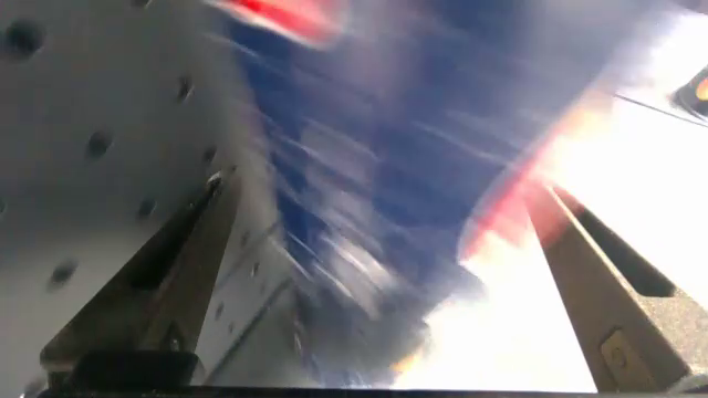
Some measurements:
* **measured depth of the spot at pixel (651, 158):** 33 cm
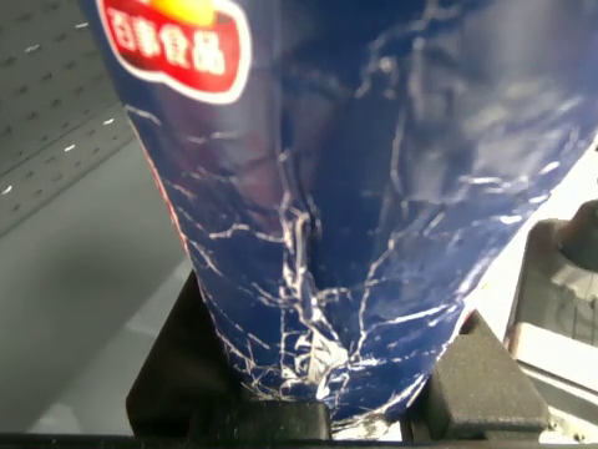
* **measured depth of the spot at pixel (132, 316):** 34 cm
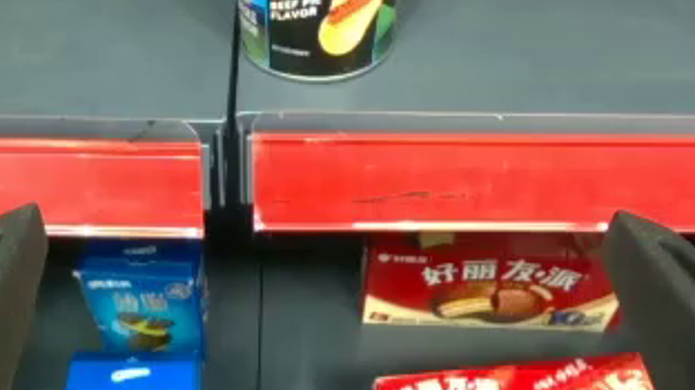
* **measured depth of the spot at pixel (197, 279):** 58 cm
